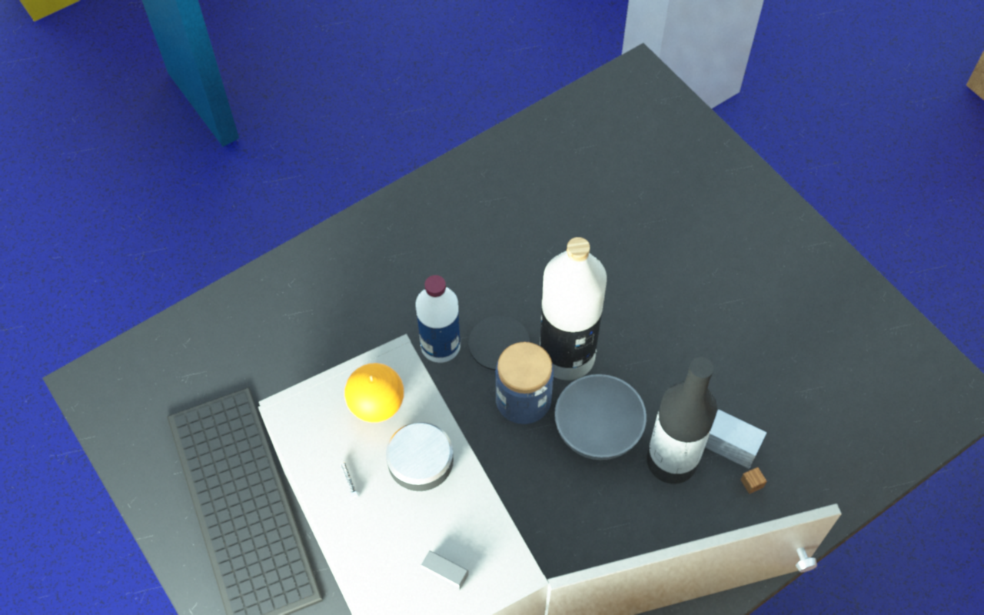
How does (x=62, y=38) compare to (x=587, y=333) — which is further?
(x=62, y=38)

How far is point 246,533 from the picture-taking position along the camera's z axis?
5.606 feet

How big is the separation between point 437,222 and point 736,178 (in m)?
0.520

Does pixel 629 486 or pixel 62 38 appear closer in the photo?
pixel 629 486

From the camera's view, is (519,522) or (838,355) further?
(838,355)

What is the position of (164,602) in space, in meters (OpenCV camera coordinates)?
(-0.686, 0.617, 2.489)

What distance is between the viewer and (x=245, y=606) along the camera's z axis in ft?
5.430

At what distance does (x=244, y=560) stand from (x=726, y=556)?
2.212 feet

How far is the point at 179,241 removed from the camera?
2945 millimetres

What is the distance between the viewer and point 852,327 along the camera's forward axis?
1.894m

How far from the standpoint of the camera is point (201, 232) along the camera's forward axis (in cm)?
295.9

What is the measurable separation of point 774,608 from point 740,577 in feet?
2.976

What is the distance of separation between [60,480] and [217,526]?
1073 millimetres

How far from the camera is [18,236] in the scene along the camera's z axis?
9.696 ft

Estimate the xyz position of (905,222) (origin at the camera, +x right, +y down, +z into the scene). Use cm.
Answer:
(103.1, -21.2, 296.3)

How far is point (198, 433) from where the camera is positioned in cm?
178.8

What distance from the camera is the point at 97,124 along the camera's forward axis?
3.132 meters

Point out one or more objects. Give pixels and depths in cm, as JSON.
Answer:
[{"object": "cube", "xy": [753, 480], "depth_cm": 173.7}, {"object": "bottle", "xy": [438, 320], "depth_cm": 175.4}]
